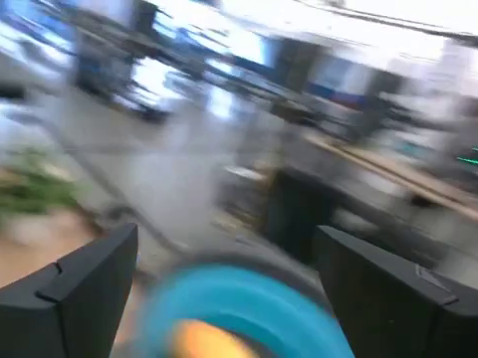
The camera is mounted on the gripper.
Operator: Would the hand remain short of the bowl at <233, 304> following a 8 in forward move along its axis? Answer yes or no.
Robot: No.
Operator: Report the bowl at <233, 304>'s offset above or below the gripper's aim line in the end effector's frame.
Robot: Down 6.2 in.
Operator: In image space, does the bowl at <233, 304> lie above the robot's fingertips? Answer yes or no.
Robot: No.
